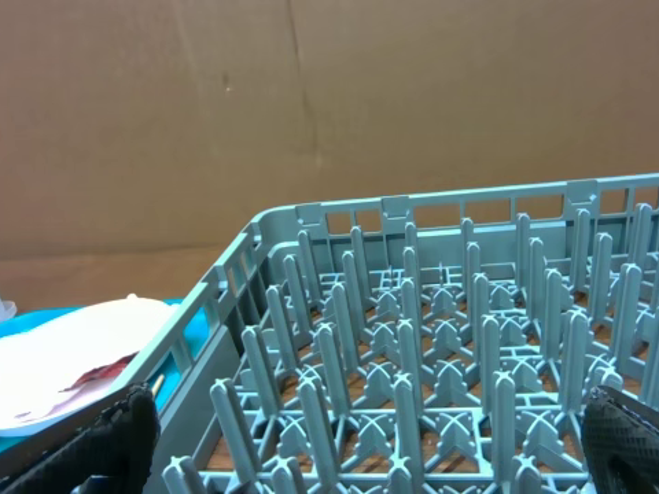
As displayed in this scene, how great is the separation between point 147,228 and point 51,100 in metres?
0.218

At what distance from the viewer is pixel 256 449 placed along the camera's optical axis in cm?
28.6

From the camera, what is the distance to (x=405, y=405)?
0.766 ft

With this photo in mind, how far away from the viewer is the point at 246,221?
675 mm

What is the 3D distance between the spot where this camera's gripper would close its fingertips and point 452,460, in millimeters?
222

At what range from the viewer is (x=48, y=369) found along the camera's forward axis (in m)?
0.410

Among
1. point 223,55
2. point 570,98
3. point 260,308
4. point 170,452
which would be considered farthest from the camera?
point 223,55

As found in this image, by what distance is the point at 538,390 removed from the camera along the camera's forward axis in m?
0.304

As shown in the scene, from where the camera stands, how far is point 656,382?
262mm

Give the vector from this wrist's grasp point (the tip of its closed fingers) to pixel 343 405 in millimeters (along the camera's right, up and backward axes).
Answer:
(3, -77, -220)

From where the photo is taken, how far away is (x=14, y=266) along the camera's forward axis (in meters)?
0.761

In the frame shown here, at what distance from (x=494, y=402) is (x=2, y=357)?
1.422ft

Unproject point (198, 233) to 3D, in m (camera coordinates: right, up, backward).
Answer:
(-0.199, 0.020, -0.704)

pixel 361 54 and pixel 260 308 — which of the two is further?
pixel 361 54

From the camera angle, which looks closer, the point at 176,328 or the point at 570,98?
the point at 176,328

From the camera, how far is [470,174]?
1.874ft

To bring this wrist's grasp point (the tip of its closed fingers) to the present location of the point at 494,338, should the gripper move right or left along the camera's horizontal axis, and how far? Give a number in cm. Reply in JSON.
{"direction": "right", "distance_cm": 9.4}

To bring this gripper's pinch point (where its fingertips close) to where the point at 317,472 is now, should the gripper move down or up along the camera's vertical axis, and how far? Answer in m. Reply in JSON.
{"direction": "down", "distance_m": 0.101}

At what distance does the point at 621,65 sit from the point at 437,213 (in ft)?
0.897

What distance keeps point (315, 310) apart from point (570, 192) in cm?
28.5

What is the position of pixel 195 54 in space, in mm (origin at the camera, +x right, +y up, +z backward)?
(-171, 248, -585)

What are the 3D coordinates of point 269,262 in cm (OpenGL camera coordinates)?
(-6.3, -1.7, -48.8)

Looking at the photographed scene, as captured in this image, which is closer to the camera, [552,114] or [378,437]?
[378,437]

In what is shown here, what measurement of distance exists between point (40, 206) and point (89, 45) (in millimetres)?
281

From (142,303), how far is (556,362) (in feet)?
1.382

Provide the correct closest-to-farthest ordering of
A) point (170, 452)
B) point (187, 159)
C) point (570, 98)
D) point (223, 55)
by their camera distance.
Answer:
point (170, 452)
point (570, 98)
point (223, 55)
point (187, 159)

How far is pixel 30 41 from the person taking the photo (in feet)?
2.068
